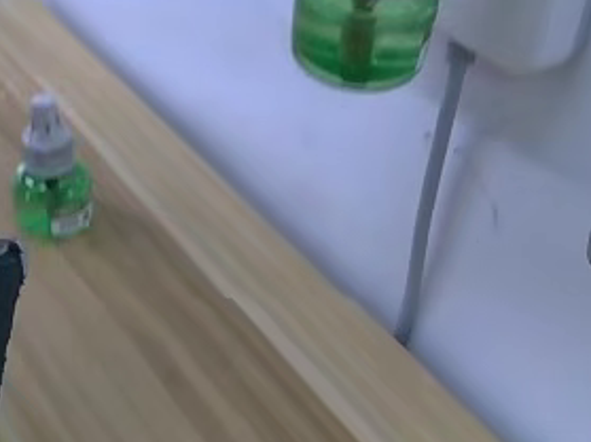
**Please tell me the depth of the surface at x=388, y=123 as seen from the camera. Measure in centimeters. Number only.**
40.0

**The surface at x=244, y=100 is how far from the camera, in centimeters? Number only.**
51.0

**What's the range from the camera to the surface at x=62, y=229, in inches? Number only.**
17.4

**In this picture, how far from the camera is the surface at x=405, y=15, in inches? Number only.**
9.6

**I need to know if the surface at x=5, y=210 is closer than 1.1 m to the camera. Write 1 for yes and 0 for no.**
1

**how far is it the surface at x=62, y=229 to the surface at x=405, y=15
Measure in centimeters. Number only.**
26.3

